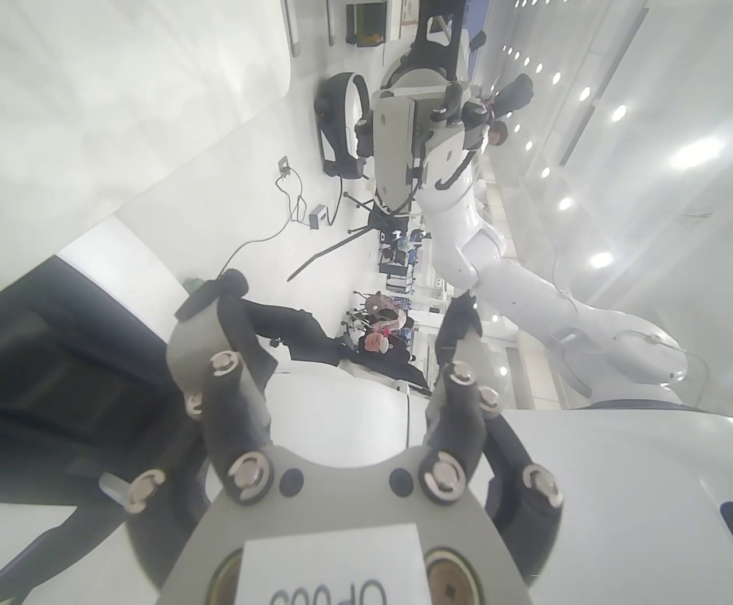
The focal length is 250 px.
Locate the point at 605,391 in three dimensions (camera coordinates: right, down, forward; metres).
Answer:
(0.367, 0.131, 0.371)

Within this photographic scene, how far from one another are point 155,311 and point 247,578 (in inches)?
27.16

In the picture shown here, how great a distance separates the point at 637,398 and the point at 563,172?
6247mm

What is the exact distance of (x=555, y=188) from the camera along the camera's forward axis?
195.77 inches

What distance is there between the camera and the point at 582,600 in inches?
7.78

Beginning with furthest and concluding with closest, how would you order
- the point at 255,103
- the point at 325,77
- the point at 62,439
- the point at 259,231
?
the point at 325,77 → the point at 259,231 → the point at 62,439 → the point at 255,103

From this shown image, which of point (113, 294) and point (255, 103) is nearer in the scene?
point (255, 103)

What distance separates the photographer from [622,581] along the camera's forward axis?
0.201m

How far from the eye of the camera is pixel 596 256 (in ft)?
13.994

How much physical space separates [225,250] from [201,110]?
1102mm

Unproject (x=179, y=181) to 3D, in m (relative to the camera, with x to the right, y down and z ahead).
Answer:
(-0.657, -0.452, 0.968)

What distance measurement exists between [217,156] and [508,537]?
1.419 m

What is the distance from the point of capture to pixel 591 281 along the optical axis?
4.373 m

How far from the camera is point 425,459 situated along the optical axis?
0.207ft

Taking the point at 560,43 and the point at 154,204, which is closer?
the point at 154,204

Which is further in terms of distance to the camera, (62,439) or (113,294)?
(113,294)

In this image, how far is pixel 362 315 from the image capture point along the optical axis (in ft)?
13.828

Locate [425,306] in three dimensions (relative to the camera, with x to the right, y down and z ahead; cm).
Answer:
(182.4, 14.1, 633.5)

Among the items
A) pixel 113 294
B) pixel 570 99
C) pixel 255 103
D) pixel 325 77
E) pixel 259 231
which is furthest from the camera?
pixel 570 99

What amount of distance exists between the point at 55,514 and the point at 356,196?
3363 mm

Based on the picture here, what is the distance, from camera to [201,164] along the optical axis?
3.436 feet

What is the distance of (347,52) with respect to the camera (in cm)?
227.5

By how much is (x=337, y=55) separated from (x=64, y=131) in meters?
2.692
